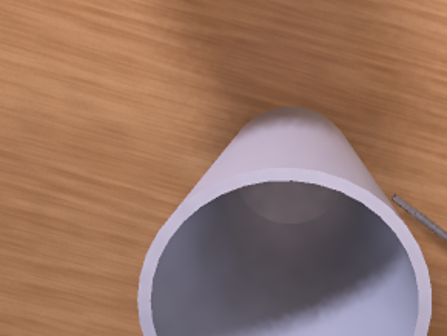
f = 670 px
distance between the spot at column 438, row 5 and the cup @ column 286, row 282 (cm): 11
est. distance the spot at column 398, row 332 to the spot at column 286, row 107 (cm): 10
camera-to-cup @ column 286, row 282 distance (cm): 22
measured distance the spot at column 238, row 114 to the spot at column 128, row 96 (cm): 4
